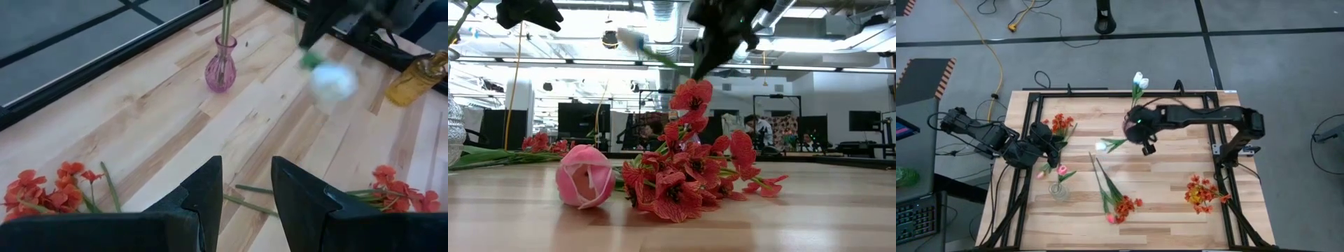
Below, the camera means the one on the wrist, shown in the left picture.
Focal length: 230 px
Query: Would a 20 cm advance of the TCP along its approach vector fall short of the pink vase at (x=220, y=66)? Answer yes or no.
Result: yes
Query: how much do we translate the arm in the plane perpendicular to the gripper's axis to target the pink vase at (x=220, y=66)
Result: left by 2.3 cm, then up by 1.9 cm
